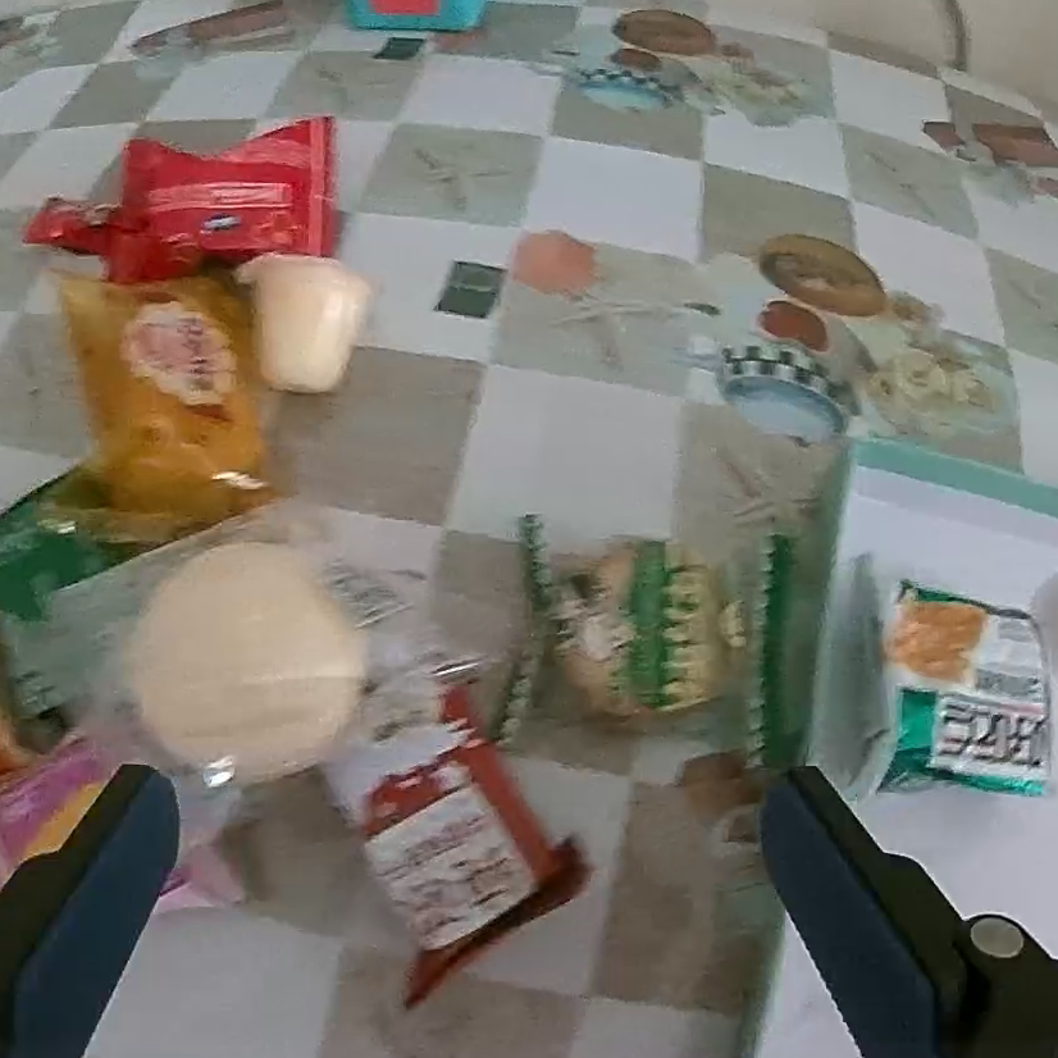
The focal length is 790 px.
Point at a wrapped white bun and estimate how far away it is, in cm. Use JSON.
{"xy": [245, 660], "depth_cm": 16.4}
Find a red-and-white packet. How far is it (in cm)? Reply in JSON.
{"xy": [454, 847], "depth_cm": 17.5}
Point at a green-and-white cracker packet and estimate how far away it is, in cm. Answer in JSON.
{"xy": [966, 691], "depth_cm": 17.4}
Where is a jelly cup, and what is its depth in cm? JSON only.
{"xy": [308, 319], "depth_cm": 22.8}
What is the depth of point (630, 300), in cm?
25.8
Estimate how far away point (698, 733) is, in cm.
20.5
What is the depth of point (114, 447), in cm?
19.9
